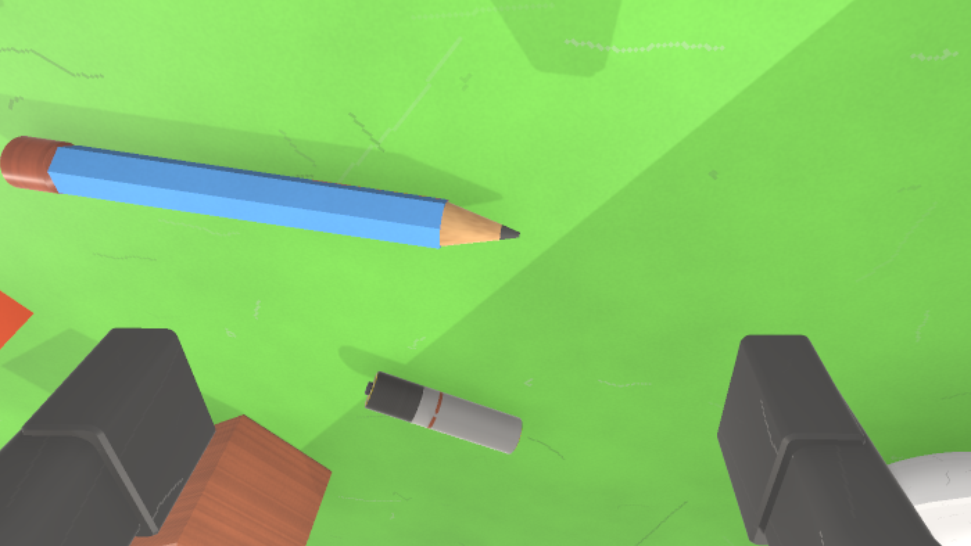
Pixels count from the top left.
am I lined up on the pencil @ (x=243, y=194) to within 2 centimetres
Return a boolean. False
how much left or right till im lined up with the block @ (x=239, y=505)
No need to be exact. Left 8 centimetres.
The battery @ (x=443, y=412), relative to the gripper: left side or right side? Left.
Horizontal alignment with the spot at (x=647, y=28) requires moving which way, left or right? Right.
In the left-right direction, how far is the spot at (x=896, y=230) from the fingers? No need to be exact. Right 8 centimetres.
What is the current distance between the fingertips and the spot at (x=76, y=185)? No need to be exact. 9 centimetres.
